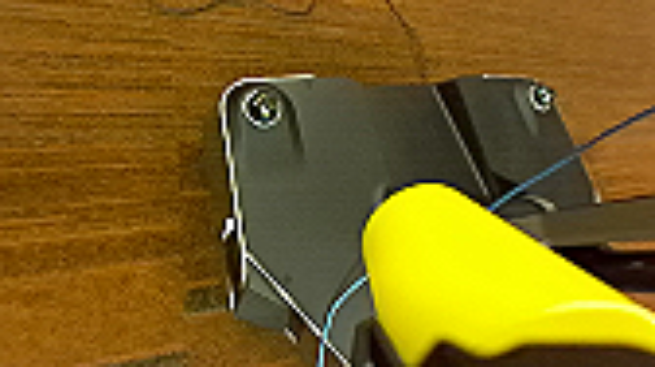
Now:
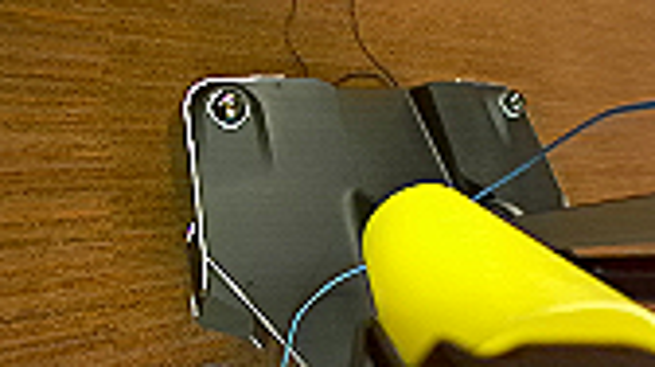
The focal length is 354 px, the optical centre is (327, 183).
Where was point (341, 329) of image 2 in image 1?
hidden
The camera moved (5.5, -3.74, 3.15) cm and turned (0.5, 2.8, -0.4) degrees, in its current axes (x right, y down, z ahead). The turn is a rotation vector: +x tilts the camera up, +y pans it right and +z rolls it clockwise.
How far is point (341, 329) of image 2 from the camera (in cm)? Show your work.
In image 1: hidden, so can't triangulate
Depth by eye ≈ 43.0 cm
